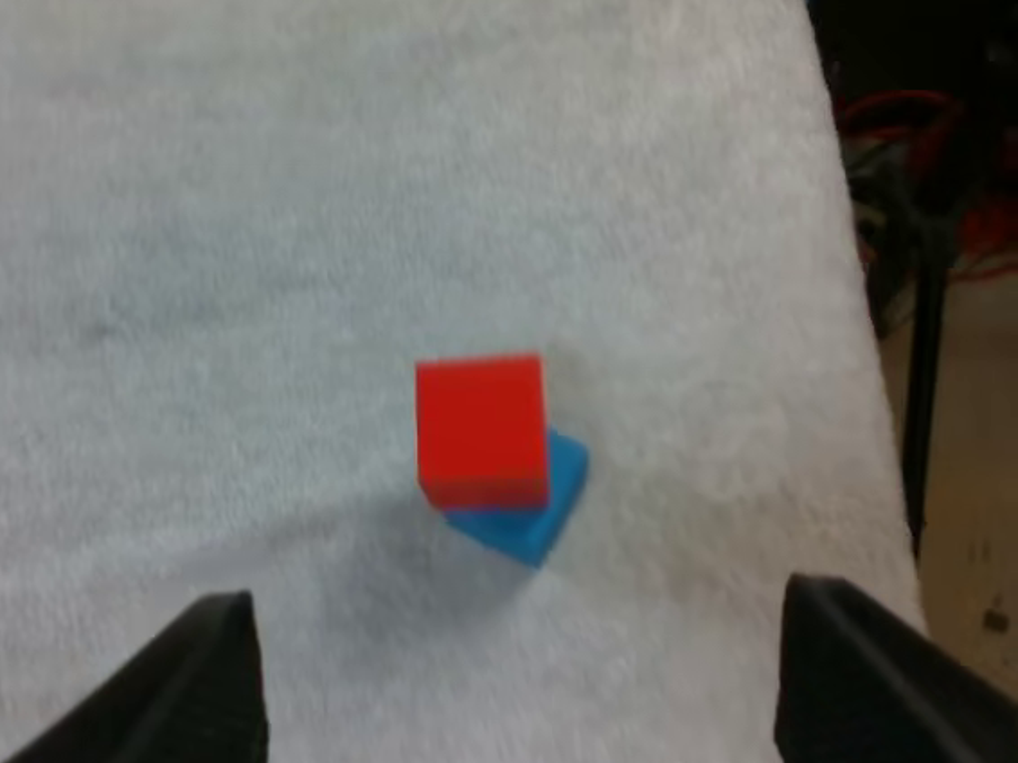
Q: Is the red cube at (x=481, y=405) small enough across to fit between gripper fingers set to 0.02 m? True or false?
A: false
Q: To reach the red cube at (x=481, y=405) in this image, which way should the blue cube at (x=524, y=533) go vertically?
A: up
